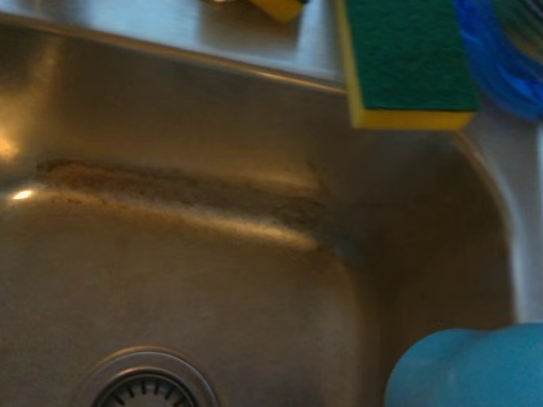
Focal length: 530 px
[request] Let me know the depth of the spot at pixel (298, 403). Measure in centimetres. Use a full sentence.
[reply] Relative to the camera, the spot at pixel (298, 403) sits at a depth of 35.6 cm.
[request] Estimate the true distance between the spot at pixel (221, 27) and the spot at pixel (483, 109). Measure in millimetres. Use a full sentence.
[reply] The Euclidean distance from the spot at pixel (221, 27) to the spot at pixel (483, 109) measures 152 mm.
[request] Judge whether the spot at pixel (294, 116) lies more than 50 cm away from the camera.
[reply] No.
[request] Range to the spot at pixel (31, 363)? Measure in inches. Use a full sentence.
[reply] The camera sees the spot at pixel (31, 363) at a depth of 13.5 in.
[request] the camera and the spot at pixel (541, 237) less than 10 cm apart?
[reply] No.
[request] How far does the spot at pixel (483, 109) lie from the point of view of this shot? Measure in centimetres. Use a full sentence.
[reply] The z-distance from the camera to the spot at pixel (483, 109) is 29.9 cm.
